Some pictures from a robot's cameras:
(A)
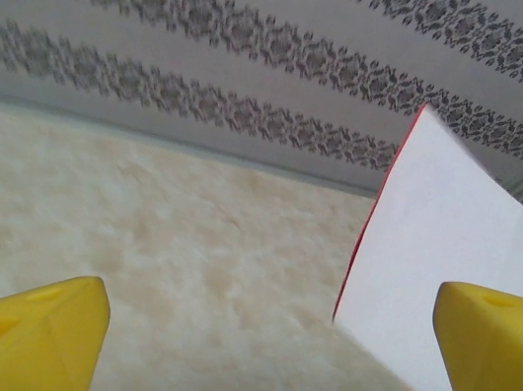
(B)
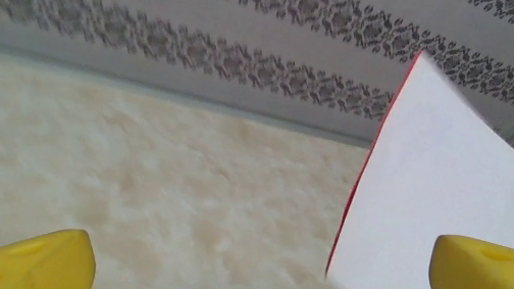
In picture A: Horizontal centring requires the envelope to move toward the left.
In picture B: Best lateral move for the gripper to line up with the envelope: right.
